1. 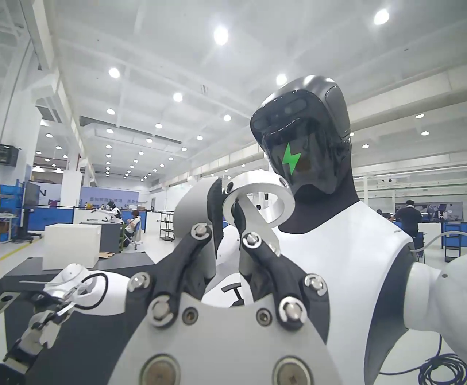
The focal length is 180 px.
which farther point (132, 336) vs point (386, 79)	Point (386, 79).
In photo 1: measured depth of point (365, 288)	0.7 feet.
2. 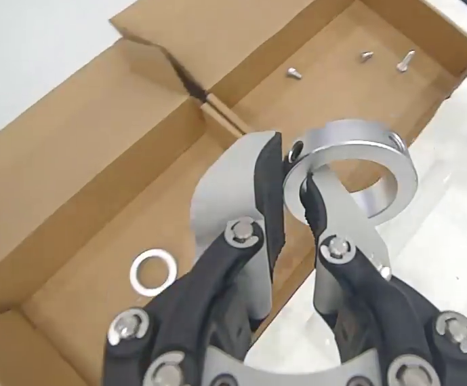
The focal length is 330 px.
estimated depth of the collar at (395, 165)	0.4 feet.
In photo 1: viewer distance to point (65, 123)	16.9 feet.
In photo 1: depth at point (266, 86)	14.3 feet.
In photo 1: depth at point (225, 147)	24.4 feet.
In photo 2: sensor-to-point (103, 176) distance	1.2 feet.
